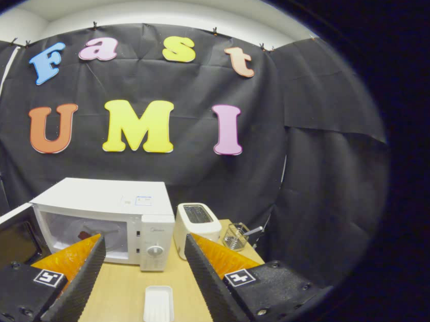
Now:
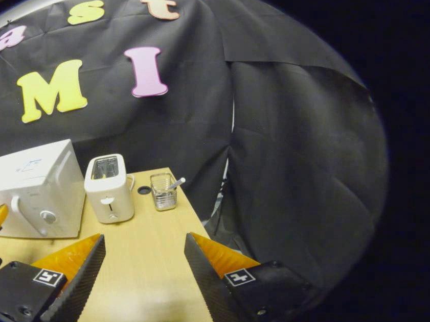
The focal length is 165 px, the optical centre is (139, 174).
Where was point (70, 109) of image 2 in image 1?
[156, 151]
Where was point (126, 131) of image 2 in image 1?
[200, 183]
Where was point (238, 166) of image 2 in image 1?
[278, 221]
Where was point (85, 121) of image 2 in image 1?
[166, 165]
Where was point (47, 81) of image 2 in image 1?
[138, 115]
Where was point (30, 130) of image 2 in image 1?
[104, 158]
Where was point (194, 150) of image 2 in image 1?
[248, 205]
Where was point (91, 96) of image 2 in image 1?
[177, 143]
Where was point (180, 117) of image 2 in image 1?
[244, 176]
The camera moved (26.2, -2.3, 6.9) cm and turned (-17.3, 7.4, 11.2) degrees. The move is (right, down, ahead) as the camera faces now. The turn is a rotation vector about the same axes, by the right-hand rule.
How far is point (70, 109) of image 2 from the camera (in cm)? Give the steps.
Same point in image 1: (156, 151)
Lens distortion: too large to triangulate
Estimated depth ~ 68.1 cm
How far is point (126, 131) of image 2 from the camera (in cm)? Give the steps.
Same point in image 1: (200, 183)
Lens distortion: too large to triangulate
Estimated depth ~ 76.2 cm
